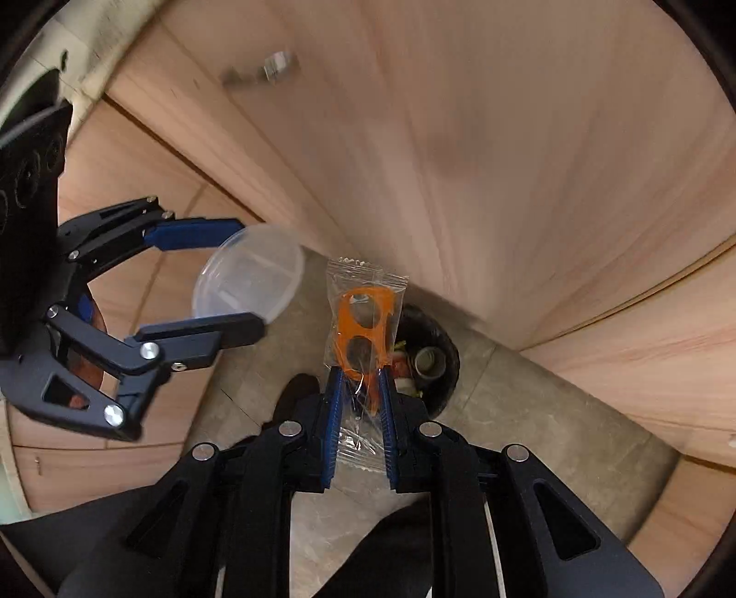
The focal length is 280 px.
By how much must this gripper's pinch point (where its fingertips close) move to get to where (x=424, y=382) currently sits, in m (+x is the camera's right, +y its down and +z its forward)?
(0.124, 0.113, 0.425)

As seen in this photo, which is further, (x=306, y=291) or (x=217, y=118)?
(x=306, y=291)

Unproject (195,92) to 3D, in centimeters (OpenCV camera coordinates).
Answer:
(-15.4, -19.8, 16.9)

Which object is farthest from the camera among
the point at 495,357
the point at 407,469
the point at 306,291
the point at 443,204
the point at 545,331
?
the point at 306,291

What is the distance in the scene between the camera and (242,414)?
2.579ft

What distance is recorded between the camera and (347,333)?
139 millimetres

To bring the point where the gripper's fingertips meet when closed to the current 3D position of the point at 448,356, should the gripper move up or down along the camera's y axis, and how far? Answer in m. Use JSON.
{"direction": "down", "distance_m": 0.050}

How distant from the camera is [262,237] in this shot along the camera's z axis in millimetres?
163

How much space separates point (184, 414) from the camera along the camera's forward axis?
74.0 centimetres

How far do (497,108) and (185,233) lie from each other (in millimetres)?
172

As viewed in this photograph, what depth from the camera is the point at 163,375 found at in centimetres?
9.1

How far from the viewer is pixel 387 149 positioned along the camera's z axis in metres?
0.161

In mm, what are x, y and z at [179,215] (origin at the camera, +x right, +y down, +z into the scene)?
(-379, -192, 478)

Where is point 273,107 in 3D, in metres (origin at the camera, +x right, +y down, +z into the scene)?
(-0.065, -0.146, 0.163)

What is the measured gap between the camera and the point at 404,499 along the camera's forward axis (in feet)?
1.924

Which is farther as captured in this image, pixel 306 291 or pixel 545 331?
pixel 306 291

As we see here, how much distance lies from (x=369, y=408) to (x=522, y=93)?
14.9 centimetres

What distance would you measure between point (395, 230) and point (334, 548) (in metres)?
0.828

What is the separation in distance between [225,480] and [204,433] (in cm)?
98.4

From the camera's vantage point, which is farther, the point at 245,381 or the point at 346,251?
the point at 245,381

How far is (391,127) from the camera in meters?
0.137

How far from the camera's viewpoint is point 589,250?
0.128 metres

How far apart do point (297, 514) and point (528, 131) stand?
2.989 feet

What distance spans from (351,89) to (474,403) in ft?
2.096

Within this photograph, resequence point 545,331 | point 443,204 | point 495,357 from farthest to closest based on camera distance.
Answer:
1. point 495,357
2. point 545,331
3. point 443,204

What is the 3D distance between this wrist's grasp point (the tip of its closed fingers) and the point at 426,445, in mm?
59

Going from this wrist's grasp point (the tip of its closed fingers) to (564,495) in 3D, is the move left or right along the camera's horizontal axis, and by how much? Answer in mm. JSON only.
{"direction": "right", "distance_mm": 50}
